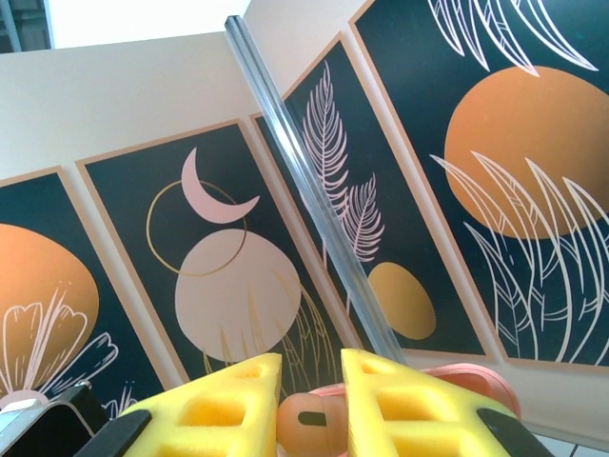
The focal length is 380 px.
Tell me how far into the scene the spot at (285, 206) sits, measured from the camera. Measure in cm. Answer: 81.9 cm.
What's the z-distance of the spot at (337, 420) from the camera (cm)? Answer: 8.6 cm.
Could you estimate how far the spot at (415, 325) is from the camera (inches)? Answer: 30.7 in.
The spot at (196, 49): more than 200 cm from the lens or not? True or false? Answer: False.
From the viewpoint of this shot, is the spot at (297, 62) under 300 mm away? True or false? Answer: False.
